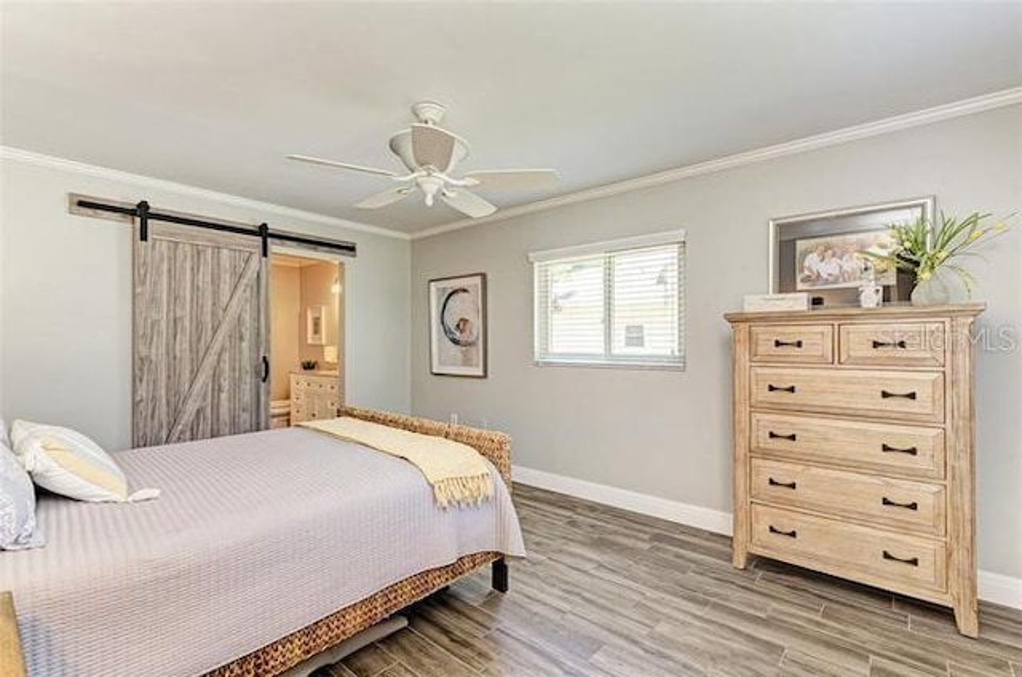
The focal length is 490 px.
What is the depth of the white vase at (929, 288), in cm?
234.2
